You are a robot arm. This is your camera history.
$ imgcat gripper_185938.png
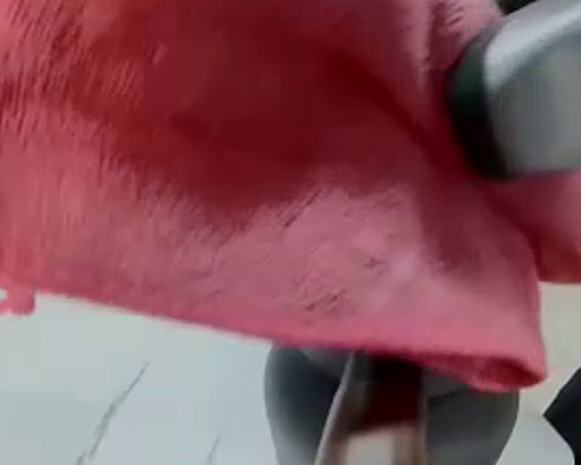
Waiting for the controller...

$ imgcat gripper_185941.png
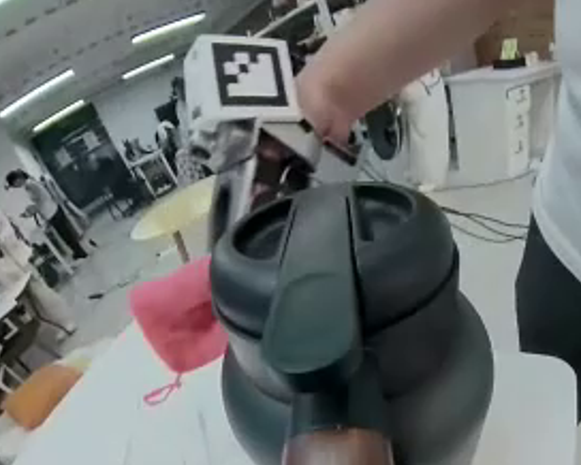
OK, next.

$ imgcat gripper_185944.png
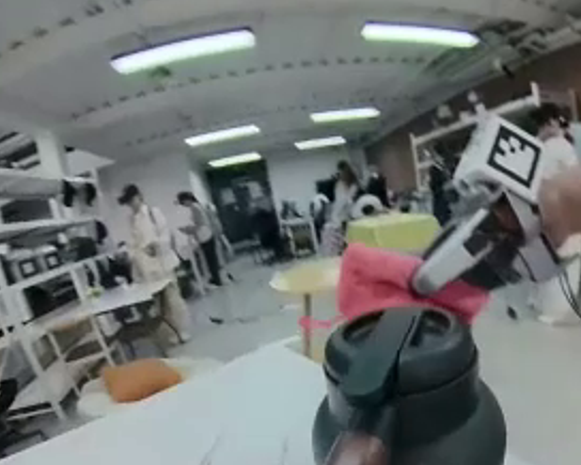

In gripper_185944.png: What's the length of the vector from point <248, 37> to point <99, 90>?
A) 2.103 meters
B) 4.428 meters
A
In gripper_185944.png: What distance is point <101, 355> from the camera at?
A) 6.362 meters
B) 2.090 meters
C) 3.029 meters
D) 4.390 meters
B
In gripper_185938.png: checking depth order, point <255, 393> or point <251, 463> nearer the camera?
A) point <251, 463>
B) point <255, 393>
A
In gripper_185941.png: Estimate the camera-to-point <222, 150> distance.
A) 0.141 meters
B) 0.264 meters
B
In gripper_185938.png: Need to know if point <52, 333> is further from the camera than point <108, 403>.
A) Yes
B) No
A
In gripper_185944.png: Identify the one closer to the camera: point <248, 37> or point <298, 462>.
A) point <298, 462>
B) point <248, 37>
A
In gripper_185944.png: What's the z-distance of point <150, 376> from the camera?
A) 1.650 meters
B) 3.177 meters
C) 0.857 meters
A
